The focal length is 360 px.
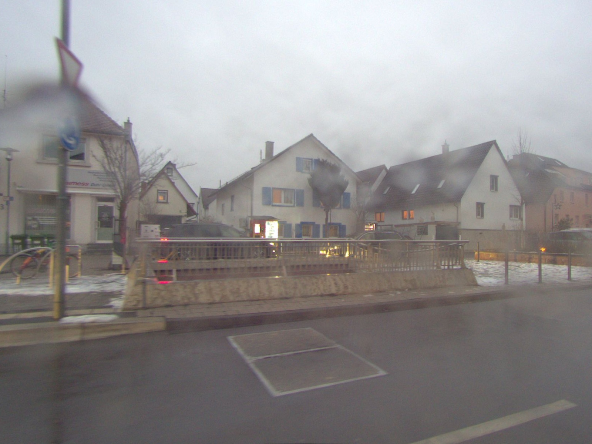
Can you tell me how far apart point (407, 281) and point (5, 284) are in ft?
27.9

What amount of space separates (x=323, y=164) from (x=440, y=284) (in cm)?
1698

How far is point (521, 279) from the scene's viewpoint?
9848 mm

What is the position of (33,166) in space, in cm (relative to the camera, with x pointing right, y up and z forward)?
(-1318, 270, 1882)

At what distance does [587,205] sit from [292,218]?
138 ft

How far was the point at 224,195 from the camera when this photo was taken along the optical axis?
31.9 m

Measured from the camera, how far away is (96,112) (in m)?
5.47

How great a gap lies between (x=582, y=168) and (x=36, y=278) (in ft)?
190

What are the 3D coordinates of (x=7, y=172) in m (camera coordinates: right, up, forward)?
(-14.09, 2.31, 18.31)

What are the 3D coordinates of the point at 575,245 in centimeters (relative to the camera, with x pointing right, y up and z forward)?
(1269, -101, 1609)

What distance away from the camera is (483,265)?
14.4 m

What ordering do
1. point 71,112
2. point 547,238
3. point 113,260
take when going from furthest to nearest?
point 547,238 → point 113,260 → point 71,112

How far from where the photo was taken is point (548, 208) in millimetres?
39906

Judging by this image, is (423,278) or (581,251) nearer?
(423,278)

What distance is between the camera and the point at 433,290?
25.5ft

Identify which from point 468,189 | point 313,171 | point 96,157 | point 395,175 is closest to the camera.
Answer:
point 96,157

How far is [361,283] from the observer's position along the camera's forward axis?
24.5ft

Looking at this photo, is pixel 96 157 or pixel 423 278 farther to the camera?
pixel 96 157

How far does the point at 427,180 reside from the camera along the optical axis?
35.7 meters

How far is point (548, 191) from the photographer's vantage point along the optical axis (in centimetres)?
4002

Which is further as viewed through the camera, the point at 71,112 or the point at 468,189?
the point at 468,189

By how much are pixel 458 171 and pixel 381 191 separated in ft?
34.2

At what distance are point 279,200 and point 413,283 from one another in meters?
17.7
